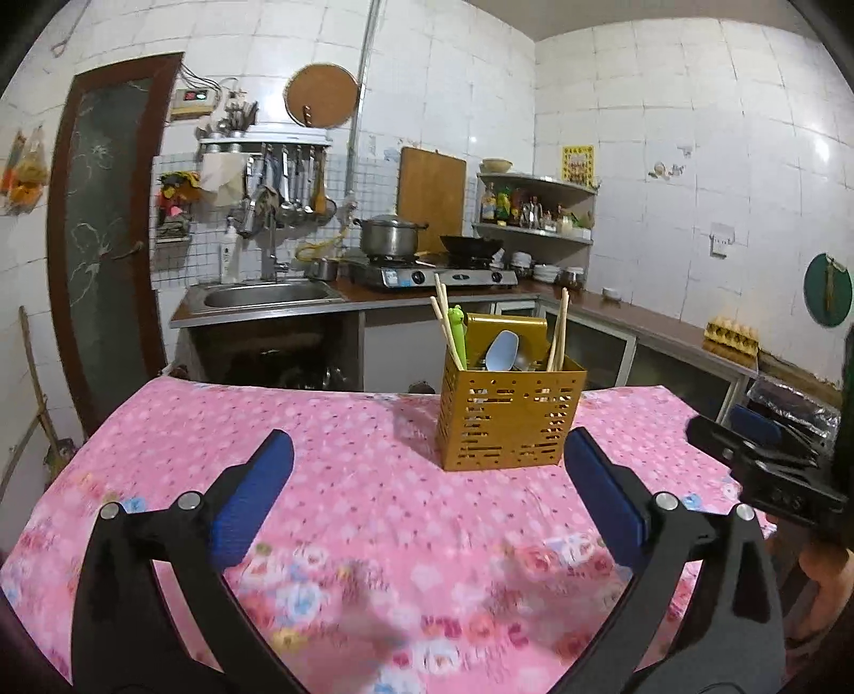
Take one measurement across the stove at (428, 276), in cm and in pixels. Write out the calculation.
True size ≈ 78.0 cm
Opposite edges: (348, 272), (517, 281)
Size in the image = √((517 - 348)² + (281 - 272)²) = 169 px
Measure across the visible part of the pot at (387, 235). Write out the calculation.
True size ≈ 17.5 cm
Opposite edges: (389, 257), (391, 214)
Size in the image = √((391 - 389)² + (257 - 214)²) = 43 px
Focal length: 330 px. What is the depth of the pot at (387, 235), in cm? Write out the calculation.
Depth = focal length × true size / size in the image = 330 × 17.5 / 43 = 134.3 cm
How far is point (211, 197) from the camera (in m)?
1.009
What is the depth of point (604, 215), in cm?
170.3
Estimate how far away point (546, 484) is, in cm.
33.9
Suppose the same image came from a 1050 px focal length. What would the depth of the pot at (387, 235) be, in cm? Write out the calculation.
Depth = focal length × true size / size in the image = 1050 × 17.5 / 43 = 427.3 cm
